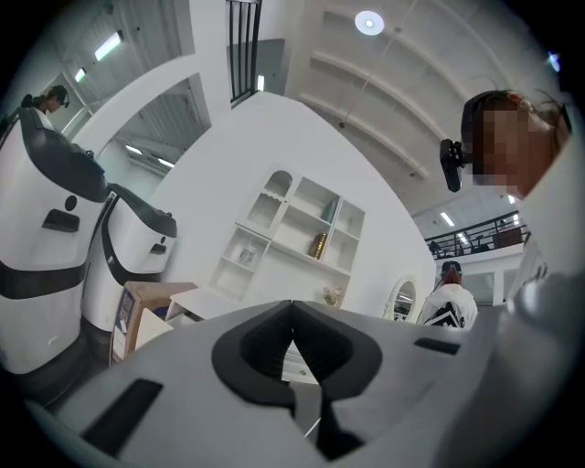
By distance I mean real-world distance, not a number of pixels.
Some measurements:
> Calculate the distance from point [196, 119] to point [306, 294]. Use a full sentence.
The 3D distance between point [196, 119] and point [306, 294] comes to 2.62 m.
> distance from camera to point [304, 184]? Use a full sentence.
Point [304, 184] lies at roughly 1.27 m from the camera.
> From point [304, 184], how far is point [305, 277]? Use a full sentence.
The distance from point [304, 184] to point [305, 277] is 0.87 m.
> Judging from the image, how far is point [225, 246] from point [176, 260]? Use a full sentence.
The distance separating point [225, 246] and point [176, 260] is roughly 0.60 m.
> Work out whether point [225, 246] or point [306, 294] is the more distant one. Use a full sentence.
Between point [306, 294] and point [225, 246], the one that lies farther from the camera is point [306, 294].
> Which one is less deep in the scene, point [196, 119] or point [176, 260]? Use a full sentence.
Out of point [196, 119] and point [176, 260], closest to the camera is point [176, 260].
> Looking at this photo, what's the depth of point [305, 277]? Use a full sentence.
From the lens, point [305, 277] is about 1.21 m away.
> How much distance separates the camera from point [345, 199]? Use a full sentence.
The camera is separated from point [345, 199] by 1.22 m.
